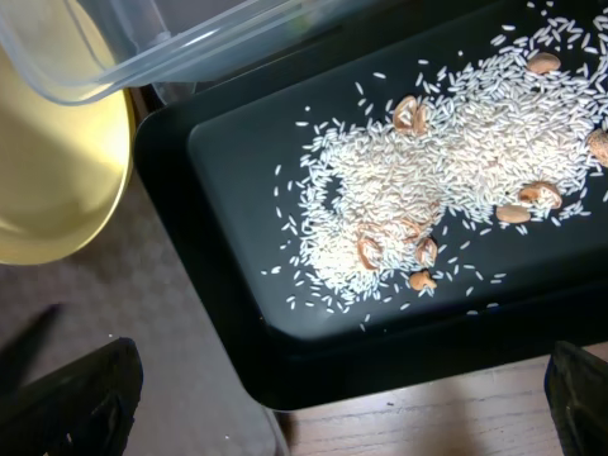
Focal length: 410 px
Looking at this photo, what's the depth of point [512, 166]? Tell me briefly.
Estimated at 21.5 centimetres.
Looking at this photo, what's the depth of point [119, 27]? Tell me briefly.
Roughly 23.1 centimetres.
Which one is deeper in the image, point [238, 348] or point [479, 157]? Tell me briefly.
Looks like point [238, 348].
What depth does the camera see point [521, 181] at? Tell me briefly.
21.7 centimetres.
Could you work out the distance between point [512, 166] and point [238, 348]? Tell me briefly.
Around 19.2 centimetres.
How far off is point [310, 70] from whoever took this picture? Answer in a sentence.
It's about 22.2 centimetres away.
